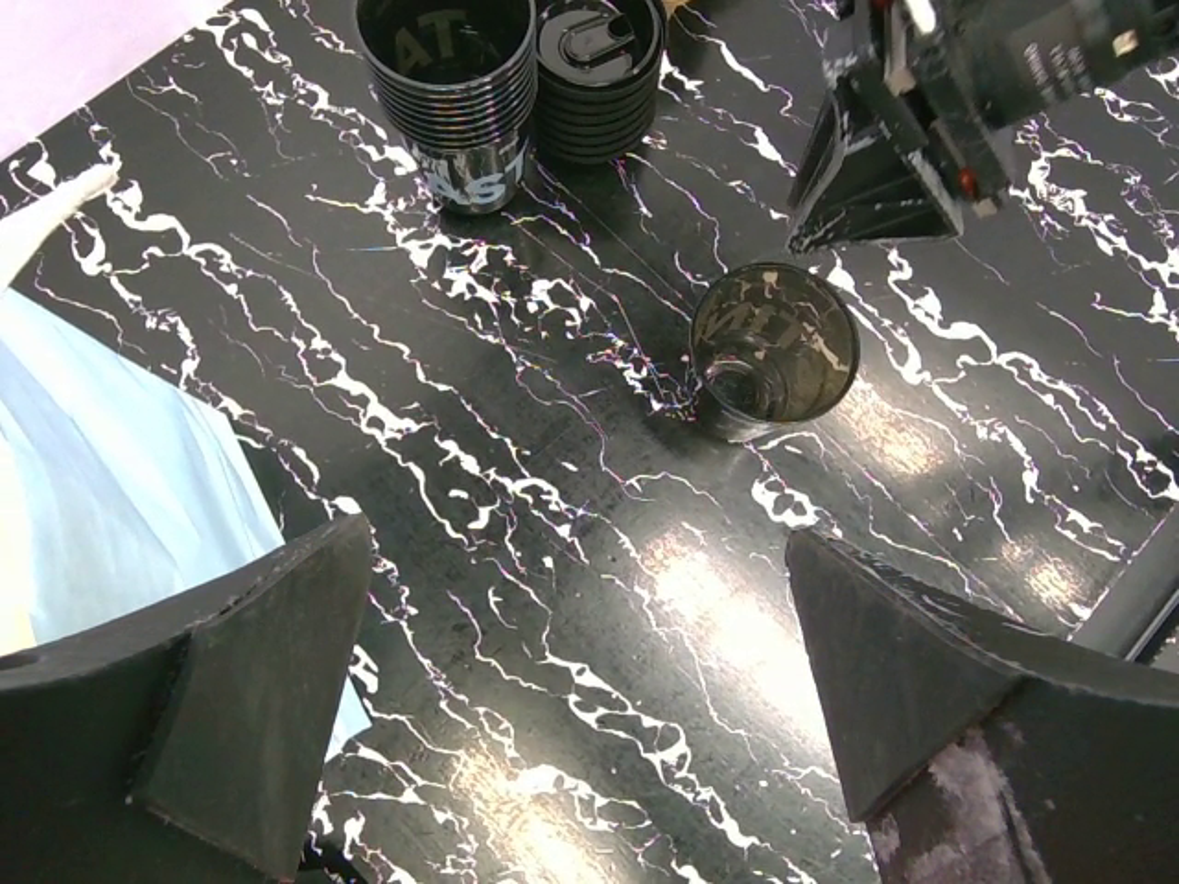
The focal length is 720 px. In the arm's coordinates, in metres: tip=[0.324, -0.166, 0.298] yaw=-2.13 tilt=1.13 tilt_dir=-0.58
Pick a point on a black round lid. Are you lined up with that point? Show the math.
Black round lid: pixel (595, 41)
Going straight down, the gripper lands at: (567, 609)
Offset right in the picture ≈ 0.009 m
Offset up in the picture ≈ 0.330 m
Picture right, in the arm's axes = (cos(yaw), sin(yaw)) = (cos(-2.13), sin(-2.13)) = (-0.531, -0.848)
Picture up, in the arm's axes = (-sin(yaw), cos(yaw)) = (0.848, -0.531)
Move = offset right × picture right + offset up × picture up = 0.009 × (-0.531, -0.848) + 0.330 × (0.848, -0.531) = (0.275, -0.183) m
Goal = tip + move = (0.324, -0.166) + (0.275, -0.183) = (0.599, -0.349) m
Length of the move = √(0.275² + (-0.183)²) = 0.330 m
Lined up (within 0.02 m)? 0.330 ≥ 0.02, so no
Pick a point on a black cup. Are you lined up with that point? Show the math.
Black cup: pixel (452, 63)
Going straight down, the gripper lands at: (567, 609)
Offset right in the picture ≈ -0.075 m
Offset up in the picture ≈ 0.308 m
Picture right, in the arm's axes = (cos(yaw), sin(yaw)) = (cos(-2.13), sin(-2.13)) = (-0.531, -0.848)
Picture up, in the arm's axes = (-sin(yaw), cos(yaw)) = (0.848, -0.531)
Move = offset right × picture right + offset up × picture up = -0.075 × (-0.531, -0.848) + 0.308 × (0.848, -0.531) = (0.301, -0.100) m
Goal = tip + move = (0.324, -0.166) + (0.301, -0.100) = (0.625, -0.266) m
Length of the move = √(0.301² + (-0.100)²) = 0.317 m
Lined up (within 0.02 m)? 0.317 ≥ 0.02, so no
